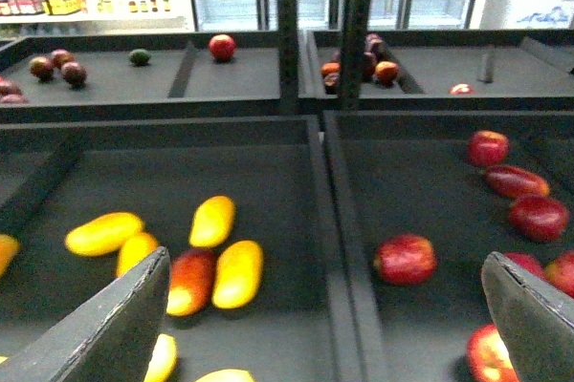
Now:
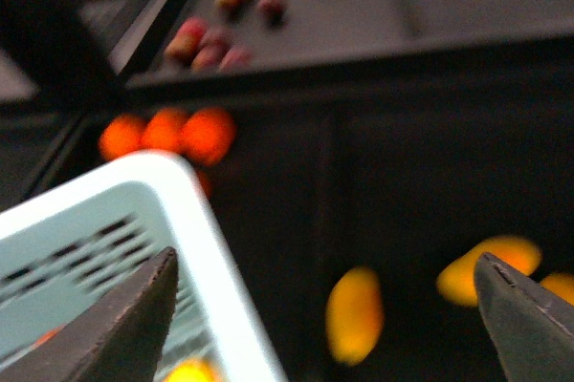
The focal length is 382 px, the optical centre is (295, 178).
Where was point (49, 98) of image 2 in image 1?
out of view
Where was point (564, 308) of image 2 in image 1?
on the gripper
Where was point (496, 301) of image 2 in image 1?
on the gripper
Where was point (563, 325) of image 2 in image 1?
on the gripper
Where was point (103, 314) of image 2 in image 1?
on the gripper
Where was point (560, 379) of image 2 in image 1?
on the gripper
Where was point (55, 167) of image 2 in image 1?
out of view
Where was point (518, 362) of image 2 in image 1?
on the gripper
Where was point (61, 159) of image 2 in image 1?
out of view
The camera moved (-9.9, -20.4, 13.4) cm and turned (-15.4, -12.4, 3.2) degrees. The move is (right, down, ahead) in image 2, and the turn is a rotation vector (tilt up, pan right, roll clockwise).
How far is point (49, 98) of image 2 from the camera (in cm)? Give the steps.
Match in image 1: out of view, so can't triangulate
Depth ≈ 87.8 cm
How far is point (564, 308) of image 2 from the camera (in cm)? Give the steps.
Match in image 1: it moves with the camera, so can't triangulate
Depth ≈ 7.6 cm
